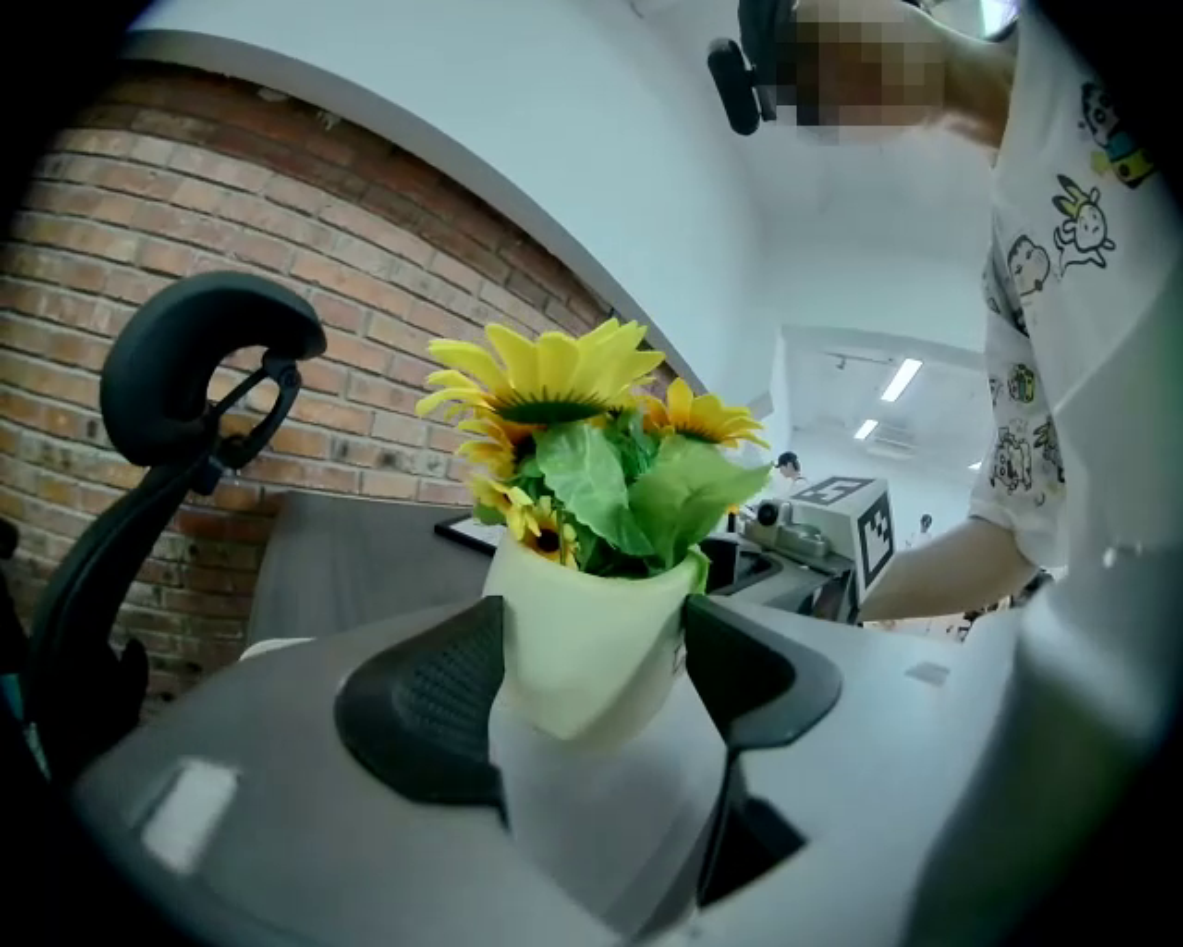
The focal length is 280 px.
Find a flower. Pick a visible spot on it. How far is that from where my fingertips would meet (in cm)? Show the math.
Where the fingertips would meet: pixel (612, 597), depth ≈ 11.0 cm
Flower: pixel (557, 380), depth ≈ 8.0 cm
Ahead = object depth − fingertip depth = 8.0 − 11.0 = -3.0 cm
Right of the fingertips ≈ -1.9 cm
Down from the fingertips ≈ -8.0 cm
Total distance = √(ahead² + right² + down²) = √((-3.0)² + (-1.9)² + (-8.0)²) = 8.8 cm
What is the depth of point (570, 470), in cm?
8.6
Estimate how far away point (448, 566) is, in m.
0.357
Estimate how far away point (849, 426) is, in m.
3.936
